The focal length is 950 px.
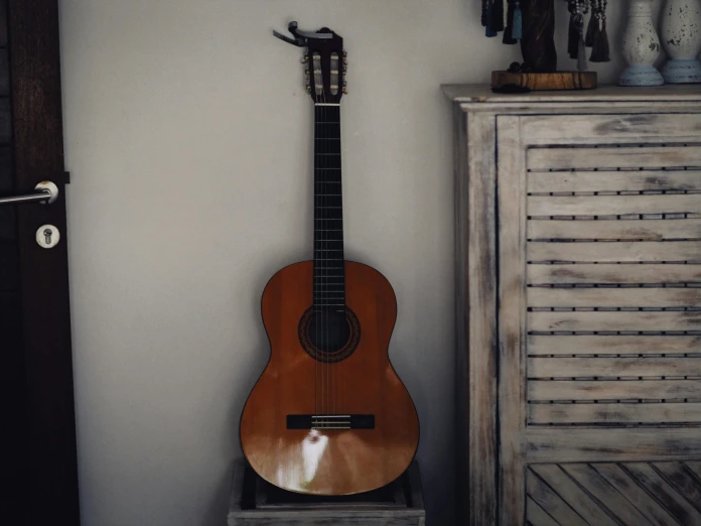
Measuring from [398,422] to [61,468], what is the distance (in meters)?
1.01

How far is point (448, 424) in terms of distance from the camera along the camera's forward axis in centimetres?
294

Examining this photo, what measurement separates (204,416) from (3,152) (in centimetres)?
98

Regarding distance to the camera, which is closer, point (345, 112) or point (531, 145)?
point (531, 145)

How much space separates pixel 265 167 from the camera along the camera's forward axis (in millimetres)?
2822

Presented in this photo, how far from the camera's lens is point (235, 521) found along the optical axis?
2521mm

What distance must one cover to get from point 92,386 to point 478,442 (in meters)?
1.21

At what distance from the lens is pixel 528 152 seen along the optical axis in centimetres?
236

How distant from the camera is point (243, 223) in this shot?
2847 mm

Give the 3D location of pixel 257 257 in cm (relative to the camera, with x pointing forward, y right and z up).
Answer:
(286, -28, 2)

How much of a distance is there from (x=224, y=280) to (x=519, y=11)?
116 cm

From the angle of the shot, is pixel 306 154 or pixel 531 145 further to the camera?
pixel 306 154

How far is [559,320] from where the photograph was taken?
2433mm

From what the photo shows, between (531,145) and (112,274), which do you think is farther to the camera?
(112,274)

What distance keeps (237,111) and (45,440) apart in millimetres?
1119

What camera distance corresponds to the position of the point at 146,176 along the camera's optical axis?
283 cm

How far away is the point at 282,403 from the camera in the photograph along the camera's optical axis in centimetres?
265

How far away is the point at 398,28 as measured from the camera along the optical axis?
277cm

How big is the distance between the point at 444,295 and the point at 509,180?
0.60 m

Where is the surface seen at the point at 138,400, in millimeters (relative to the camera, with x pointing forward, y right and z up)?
(2924, -656, -425)

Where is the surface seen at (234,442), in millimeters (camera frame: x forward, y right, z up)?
(2948, -363, -560)
